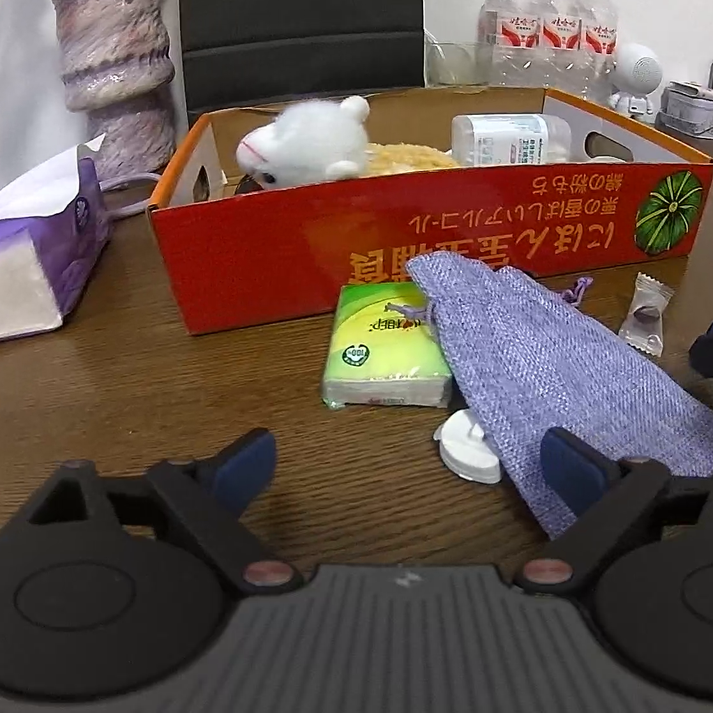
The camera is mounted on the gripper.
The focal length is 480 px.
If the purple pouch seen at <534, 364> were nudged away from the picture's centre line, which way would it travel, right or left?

Right.

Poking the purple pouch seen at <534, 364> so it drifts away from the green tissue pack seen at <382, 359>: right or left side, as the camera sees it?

Left.

